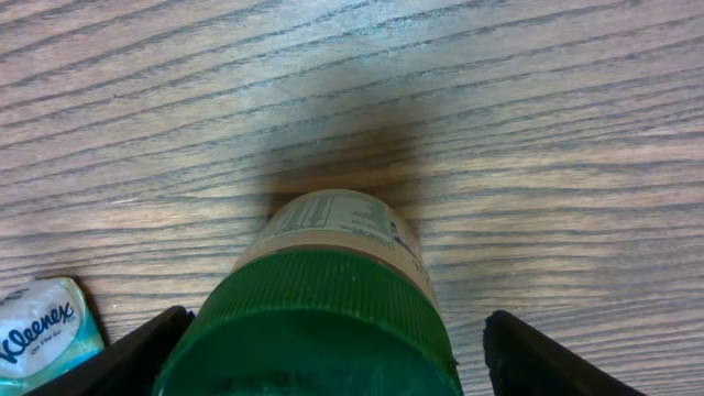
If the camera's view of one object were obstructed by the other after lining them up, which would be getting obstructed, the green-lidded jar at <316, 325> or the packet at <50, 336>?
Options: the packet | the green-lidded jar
the packet

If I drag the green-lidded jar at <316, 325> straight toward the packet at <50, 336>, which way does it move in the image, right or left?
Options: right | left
left

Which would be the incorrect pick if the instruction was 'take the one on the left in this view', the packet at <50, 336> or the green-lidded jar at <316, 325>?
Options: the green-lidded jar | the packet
the green-lidded jar

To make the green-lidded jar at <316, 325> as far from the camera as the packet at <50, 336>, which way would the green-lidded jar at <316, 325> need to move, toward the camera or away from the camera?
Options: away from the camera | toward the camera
away from the camera

